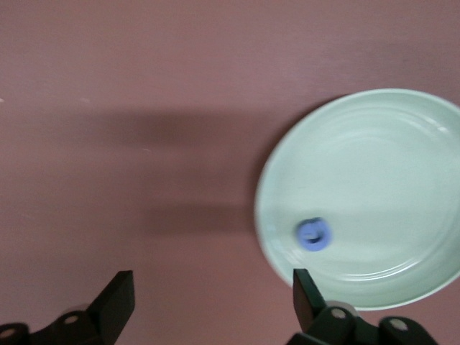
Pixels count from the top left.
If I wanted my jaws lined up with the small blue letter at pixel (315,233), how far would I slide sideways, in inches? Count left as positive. -3.5
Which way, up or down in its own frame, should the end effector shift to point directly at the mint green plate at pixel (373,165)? up
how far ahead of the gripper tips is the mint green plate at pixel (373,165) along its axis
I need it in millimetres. 87
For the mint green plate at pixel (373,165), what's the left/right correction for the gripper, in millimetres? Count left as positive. -137
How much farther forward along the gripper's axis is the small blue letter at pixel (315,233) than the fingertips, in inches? 3.7
